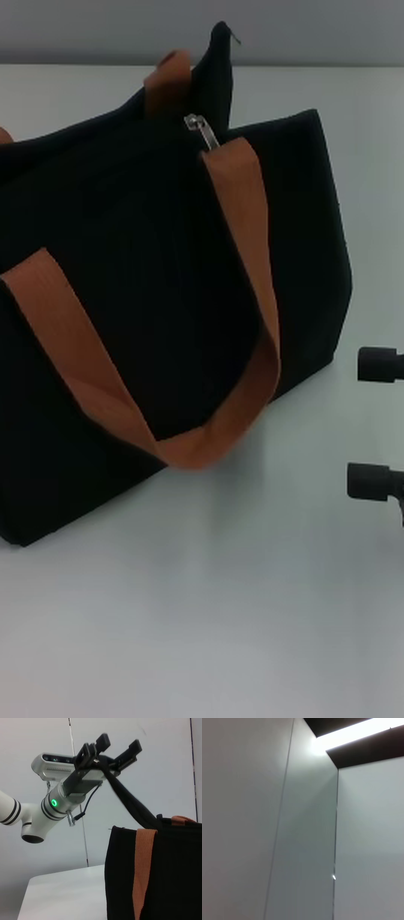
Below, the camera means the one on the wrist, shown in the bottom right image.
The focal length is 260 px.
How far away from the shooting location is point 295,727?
35.51 inches

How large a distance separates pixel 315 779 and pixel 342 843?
0.934 feet

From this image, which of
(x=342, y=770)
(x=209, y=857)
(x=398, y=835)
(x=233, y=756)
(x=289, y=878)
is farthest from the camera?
(x=342, y=770)

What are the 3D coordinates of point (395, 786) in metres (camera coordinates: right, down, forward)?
(0.375, -0.134, 1.040)

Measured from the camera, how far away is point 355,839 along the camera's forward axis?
102.9cm

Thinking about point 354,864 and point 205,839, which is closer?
point 205,839

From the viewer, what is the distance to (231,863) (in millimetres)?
568

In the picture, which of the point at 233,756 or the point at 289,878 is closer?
the point at 233,756

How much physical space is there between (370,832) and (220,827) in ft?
2.080

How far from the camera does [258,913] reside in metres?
0.619

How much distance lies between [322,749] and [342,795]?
22.3cm

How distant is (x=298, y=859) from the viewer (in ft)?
2.659

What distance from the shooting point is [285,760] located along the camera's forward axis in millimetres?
825

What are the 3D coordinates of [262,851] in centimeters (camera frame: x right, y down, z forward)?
(-10.5, 8.4, 66.5)

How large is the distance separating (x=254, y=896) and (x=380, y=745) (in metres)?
2.043

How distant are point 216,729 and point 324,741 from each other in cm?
64.5

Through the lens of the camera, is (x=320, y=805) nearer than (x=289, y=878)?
No

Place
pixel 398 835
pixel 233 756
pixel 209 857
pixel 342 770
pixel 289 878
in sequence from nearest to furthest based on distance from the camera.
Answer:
pixel 209 857, pixel 233 756, pixel 289 878, pixel 398 835, pixel 342 770

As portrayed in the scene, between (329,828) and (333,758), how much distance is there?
1.744 m

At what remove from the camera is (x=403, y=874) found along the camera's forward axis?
0.890m

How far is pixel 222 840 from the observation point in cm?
55.6

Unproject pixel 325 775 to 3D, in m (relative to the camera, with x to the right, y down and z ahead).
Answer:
(0.096, -0.185, 1.076)

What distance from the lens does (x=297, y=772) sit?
0.880 m
